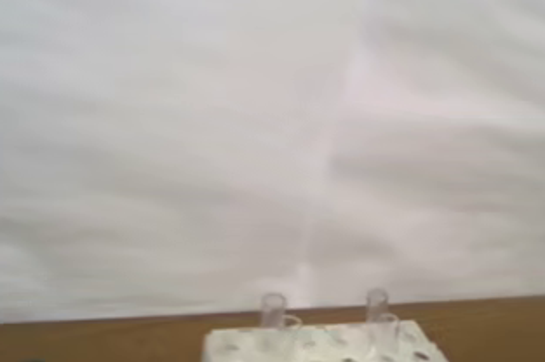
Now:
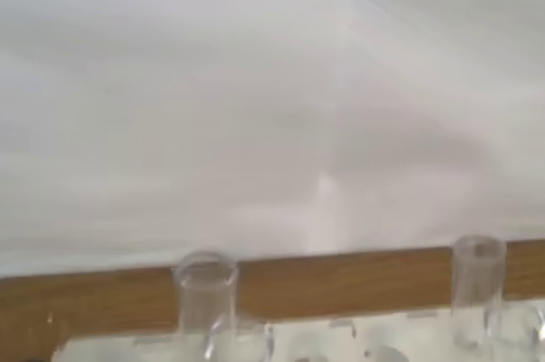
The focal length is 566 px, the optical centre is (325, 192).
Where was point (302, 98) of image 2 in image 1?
[293, 219]
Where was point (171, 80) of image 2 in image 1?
[227, 210]
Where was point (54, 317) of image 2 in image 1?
[153, 339]
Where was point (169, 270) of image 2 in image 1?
[211, 315]
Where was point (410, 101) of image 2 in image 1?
[351, 220]
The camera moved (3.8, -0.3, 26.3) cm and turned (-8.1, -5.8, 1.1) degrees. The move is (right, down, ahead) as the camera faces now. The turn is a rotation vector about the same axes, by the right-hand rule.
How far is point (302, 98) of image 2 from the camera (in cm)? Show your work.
In image 1: (293, 219)
Lens distortion: small
With the camera's turn undone = (293, 219) rotated by (8.1, 5.8, -1.1) degrees = (350, 139)
Disparity in x = 350 - 302 = 48 px
Pixels from centre = 350 - 325 = 25 px
Depth = (focal length × move right - pixels from centre × move ahead) / disparity = (566 × 3.8 - 25 × 26.3) / 48 = (2150.8 - 657.5) / 48 = 1493.3 / 48 = 31.1 cm
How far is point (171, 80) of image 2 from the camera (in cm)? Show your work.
In image 1: (227, 210)
Lens distortion: small
With the camera's turn undone = (227, 210) rotated by (8.1, 5.8, -1.1) degrees = (285, 131)
Disparity in x = 285 - 171 = 114 px
Pixels from centre = 285 - 325 = -40 px
Depth = (focal length × move right - pixels from centre × move ahead) / disparity = (566 × 3.8 - (-40) × 26.3) / 114 = (2150.8 - (-1052)) / 114 = 3202.8 / 114 = 28.1 cm
